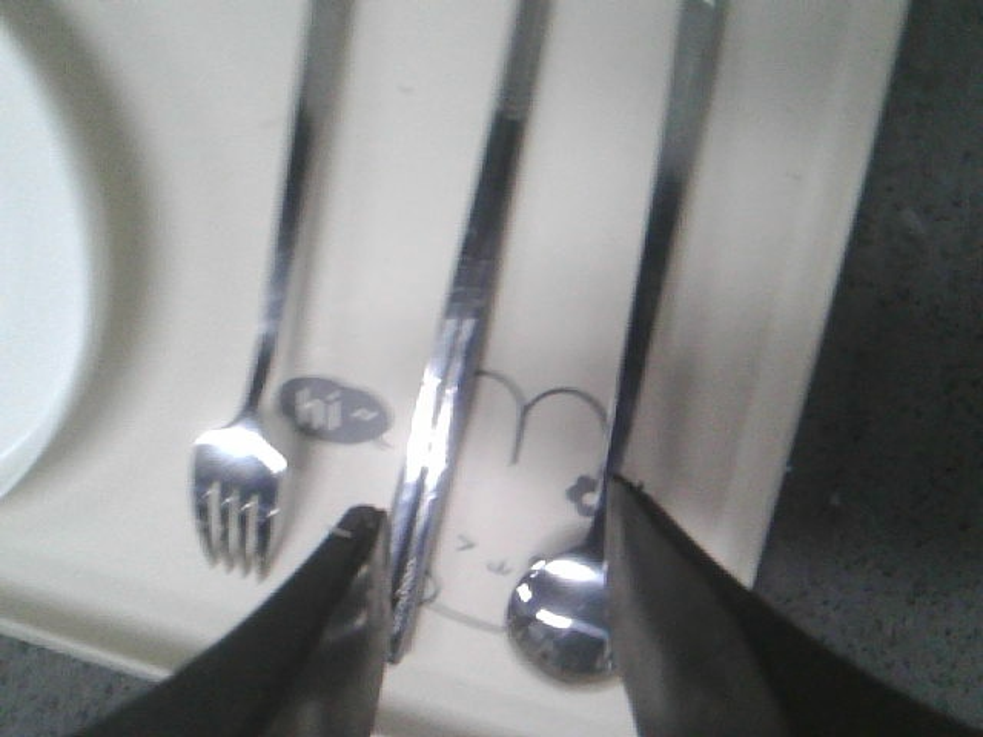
(1) If a spotlight sweeping sideways lit the spoon located at [558, 628] first and then the fork located at [237, 467], which way was it moving, left or right? Return JSON.
Solution: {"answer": "left"}
(2) What sign is the white plate located at [46, 260]'s horizontal offset from centre if rightward counts as positive, negative or positive? Return JSON.
Solution: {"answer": "negative"}
(3) Sweeping the spoon located at [558, 628] away from the fork located at [237, 467] means moving it which way in the image, left or right? Return JSON.
Solution: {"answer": "right"}
